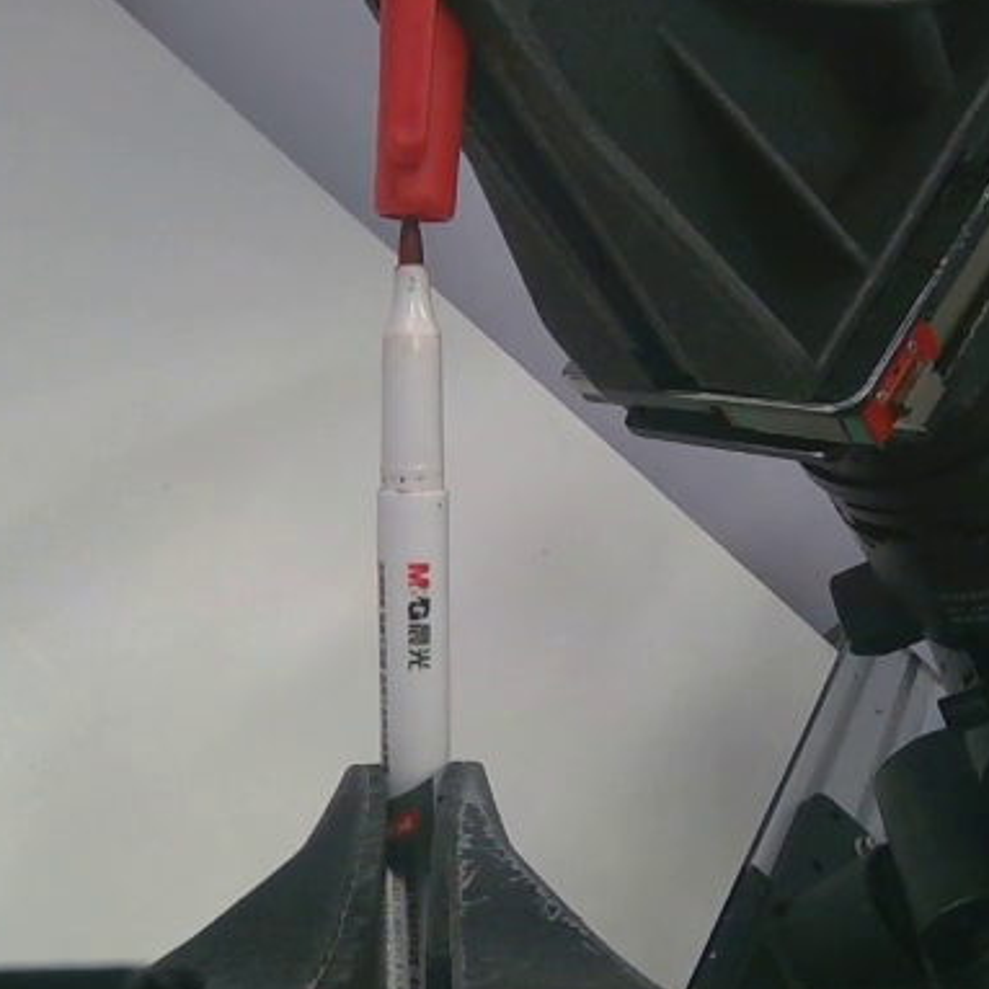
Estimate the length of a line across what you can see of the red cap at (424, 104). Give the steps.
Real span ≈ 1.1 cm
Opposite edges: (380, 103), (463, 105)
Span in the image = √((463 − 380)² + (105 − 103)²) = 83 px
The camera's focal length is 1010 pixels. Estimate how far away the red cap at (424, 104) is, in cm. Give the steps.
Depth = focal length × real span / span in the image = 1010 × 1.1 / 83 = 13.4 cm
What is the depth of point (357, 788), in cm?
12.9
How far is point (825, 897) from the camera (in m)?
0.409
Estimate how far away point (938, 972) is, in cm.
34.5
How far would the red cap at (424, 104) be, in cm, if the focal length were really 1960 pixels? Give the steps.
Depth = focal length × real span / span in the image = 1960 × 1.1 / 83 = 26.0 cm
